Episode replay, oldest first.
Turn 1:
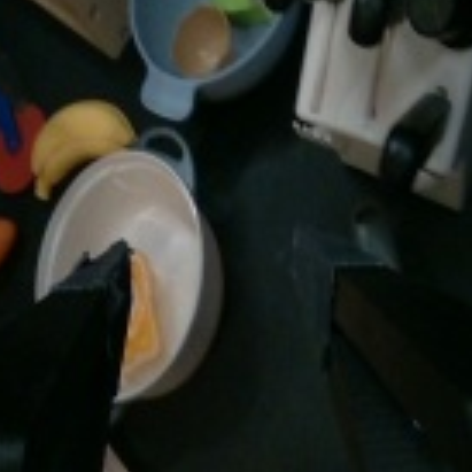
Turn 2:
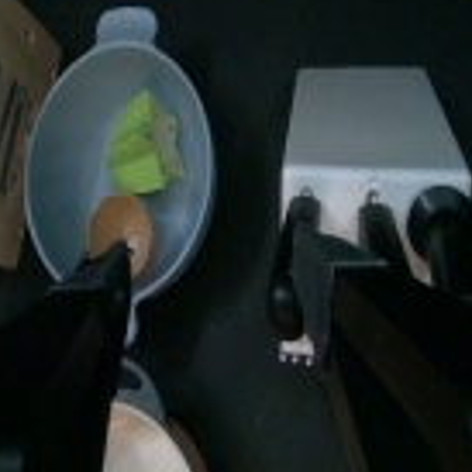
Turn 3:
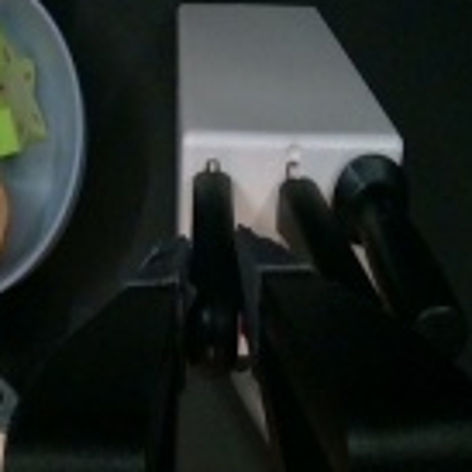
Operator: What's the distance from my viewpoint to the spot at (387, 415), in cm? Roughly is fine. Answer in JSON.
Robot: {"value_cm": 8}
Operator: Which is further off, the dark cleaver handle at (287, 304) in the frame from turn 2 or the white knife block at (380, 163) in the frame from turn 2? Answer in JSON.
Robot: {"value": "white knife block"}
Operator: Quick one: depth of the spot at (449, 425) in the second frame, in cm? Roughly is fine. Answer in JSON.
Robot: {"value_cm": 8}
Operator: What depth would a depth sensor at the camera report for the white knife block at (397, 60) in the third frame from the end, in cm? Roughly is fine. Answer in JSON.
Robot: {"value_cm": 23}
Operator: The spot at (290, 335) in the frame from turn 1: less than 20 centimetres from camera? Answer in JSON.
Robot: {"value": false}
